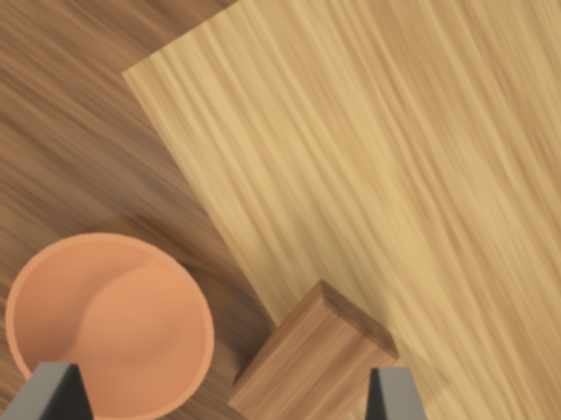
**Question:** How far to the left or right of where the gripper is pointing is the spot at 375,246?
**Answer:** right by 4.6 cm

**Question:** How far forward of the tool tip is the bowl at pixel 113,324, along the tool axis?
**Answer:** 7.8 cm

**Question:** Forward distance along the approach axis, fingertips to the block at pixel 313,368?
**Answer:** 5.7 cm

